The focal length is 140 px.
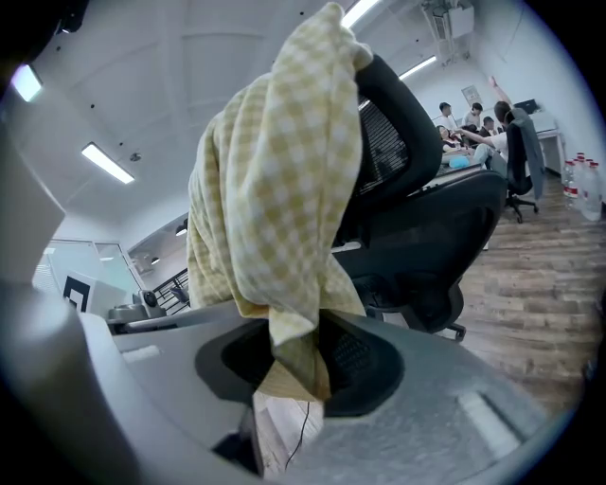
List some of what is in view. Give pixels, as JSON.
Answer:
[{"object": "garment", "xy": [274, 188]}, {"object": "chair", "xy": [426, 226]}]

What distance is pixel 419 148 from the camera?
0.355 feet

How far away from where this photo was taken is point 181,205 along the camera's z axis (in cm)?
280.8

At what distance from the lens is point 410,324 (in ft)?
1.213

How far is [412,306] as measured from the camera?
0.337 m

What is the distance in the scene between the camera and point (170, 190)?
2.659 metres
